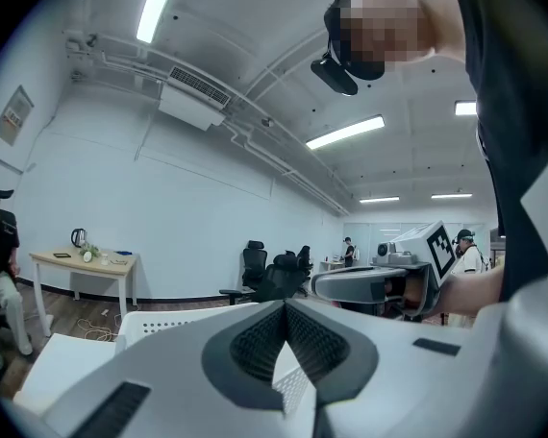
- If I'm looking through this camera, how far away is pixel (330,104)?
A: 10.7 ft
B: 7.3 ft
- B: 7.3 ft
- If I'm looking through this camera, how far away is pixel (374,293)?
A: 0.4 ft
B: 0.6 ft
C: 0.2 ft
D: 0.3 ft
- A: 0.4 ft
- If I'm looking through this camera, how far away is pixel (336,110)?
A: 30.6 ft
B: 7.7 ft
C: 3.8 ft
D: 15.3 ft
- B: 7.7 ft
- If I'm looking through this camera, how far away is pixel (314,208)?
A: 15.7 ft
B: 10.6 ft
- A: 15.7 ft
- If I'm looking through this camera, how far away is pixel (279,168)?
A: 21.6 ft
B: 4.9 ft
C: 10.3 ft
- C: 10.3 ft
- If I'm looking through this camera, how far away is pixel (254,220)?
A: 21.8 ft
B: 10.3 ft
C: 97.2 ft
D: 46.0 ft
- B: 10.3 ft
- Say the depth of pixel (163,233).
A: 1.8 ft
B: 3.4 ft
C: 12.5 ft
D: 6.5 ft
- D: 6.5 ft
